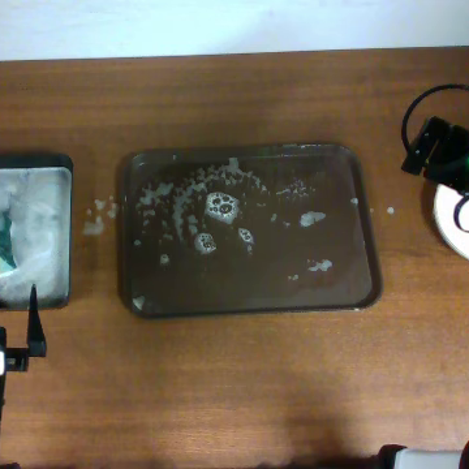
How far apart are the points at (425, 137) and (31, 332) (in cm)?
50.1
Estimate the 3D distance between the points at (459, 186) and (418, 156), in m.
0.06
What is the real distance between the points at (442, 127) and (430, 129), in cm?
1.3
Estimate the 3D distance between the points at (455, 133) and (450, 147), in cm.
1.6
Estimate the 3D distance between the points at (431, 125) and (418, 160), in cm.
4.2
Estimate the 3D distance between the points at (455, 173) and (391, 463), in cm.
34.1
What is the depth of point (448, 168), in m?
0.67
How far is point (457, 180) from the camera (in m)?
0.66
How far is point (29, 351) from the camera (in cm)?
68.8
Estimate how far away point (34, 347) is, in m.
0.69
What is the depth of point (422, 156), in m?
0.69
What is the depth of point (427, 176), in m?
0.67
